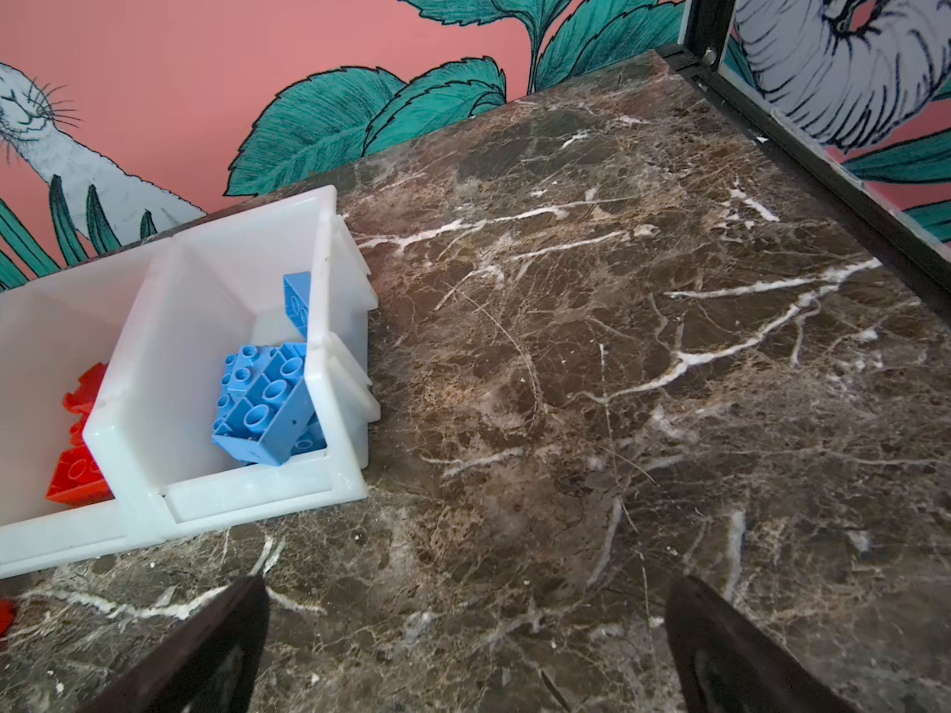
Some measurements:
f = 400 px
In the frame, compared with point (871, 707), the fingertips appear higher.
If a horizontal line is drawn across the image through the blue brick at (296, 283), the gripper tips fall below it.
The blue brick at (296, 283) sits 25.1 cm from the gripper's fingertips.
